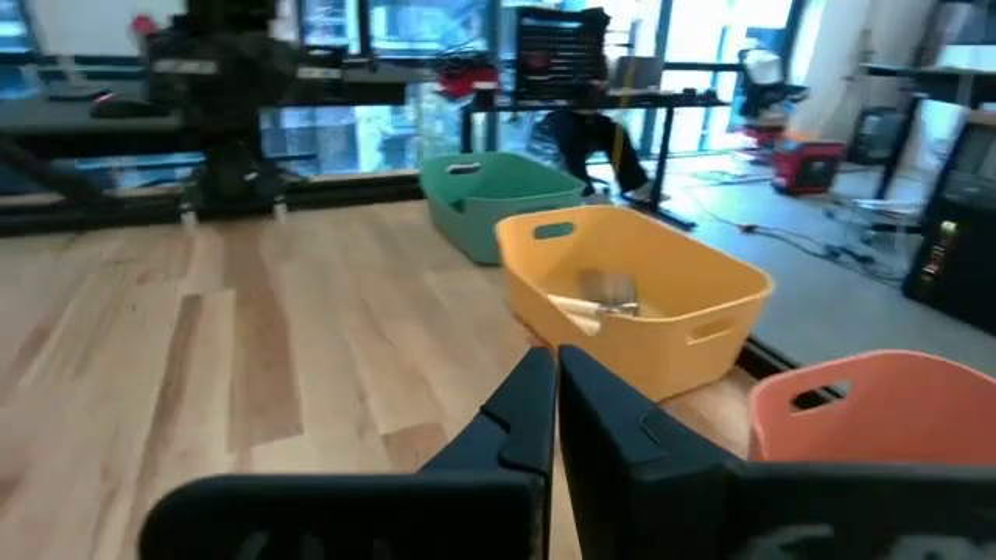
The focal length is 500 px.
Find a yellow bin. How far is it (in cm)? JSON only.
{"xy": [669, 349], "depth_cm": 31.5}
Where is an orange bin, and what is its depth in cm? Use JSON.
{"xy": [914, 411], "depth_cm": 27.4}
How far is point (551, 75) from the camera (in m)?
2.381
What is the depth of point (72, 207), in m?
0.603
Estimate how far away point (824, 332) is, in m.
2.087
